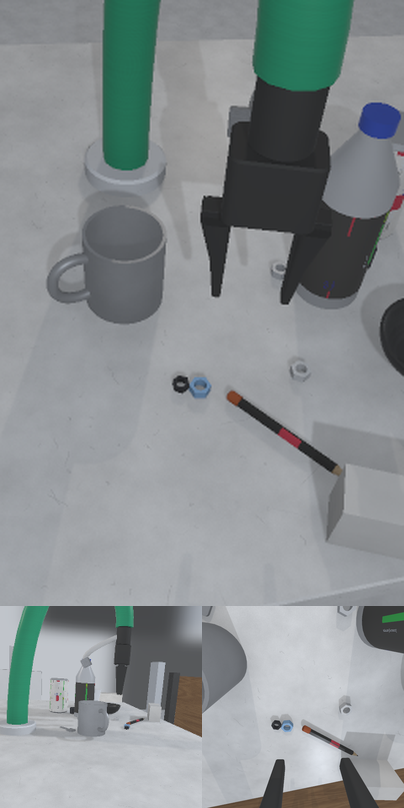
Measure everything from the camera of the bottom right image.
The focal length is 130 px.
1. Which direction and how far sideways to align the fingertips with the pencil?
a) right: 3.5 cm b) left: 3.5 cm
a
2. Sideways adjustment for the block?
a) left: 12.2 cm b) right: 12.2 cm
b
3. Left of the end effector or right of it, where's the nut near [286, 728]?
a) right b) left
b
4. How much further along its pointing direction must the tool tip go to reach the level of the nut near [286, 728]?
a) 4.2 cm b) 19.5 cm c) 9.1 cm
c
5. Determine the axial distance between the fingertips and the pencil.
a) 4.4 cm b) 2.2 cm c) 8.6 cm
c
